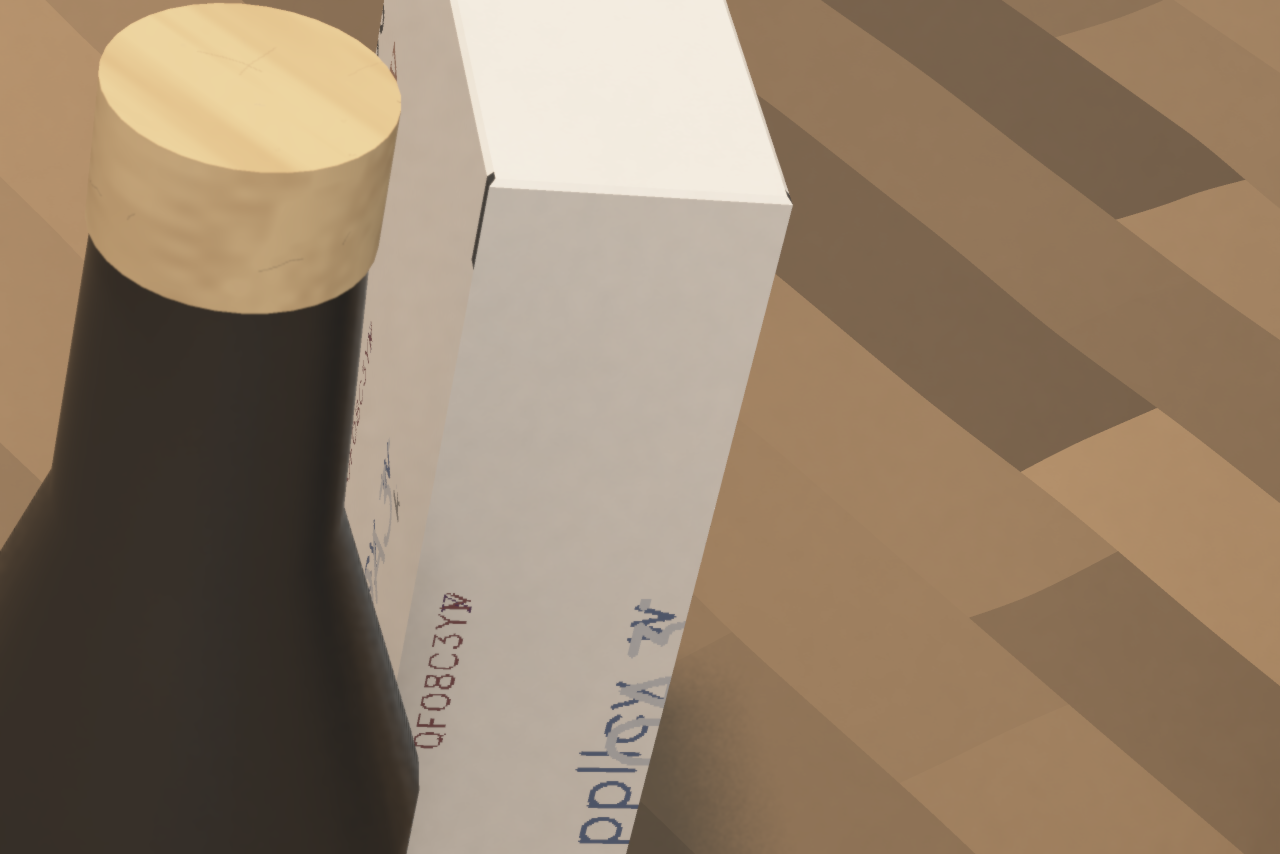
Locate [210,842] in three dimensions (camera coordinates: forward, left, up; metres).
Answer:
(0.359, 0.047, -0.045)

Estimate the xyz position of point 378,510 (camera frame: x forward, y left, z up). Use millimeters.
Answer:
(499, 39, -13)

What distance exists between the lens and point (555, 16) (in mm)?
458

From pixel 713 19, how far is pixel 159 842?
0.16m

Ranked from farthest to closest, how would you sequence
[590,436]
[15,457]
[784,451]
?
[784,451]
[15,457]
[590,436]

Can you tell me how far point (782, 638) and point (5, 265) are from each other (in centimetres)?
18.0

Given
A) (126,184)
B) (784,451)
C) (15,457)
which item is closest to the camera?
(126,184)

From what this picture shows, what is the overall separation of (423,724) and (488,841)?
2.8cm

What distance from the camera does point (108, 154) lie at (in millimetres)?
324

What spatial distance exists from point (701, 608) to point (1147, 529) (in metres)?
0.10

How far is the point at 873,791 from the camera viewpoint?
1.983ft

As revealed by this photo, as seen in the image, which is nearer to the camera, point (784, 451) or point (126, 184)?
point (126, 184)

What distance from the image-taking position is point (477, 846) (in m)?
0.50

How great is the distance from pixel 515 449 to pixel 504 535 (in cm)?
1.6

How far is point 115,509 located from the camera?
345mm

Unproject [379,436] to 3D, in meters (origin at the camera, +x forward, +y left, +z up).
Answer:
(0.501, 0.039, -0.001)

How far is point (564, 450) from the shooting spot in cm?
45.4

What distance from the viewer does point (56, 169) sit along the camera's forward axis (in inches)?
27.89

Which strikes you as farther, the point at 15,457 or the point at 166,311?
the point at 15,457

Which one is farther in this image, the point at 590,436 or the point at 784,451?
the point at 784,451

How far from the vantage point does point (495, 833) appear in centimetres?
50.1

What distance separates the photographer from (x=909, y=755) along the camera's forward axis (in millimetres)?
614

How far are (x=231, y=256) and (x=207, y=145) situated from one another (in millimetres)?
11
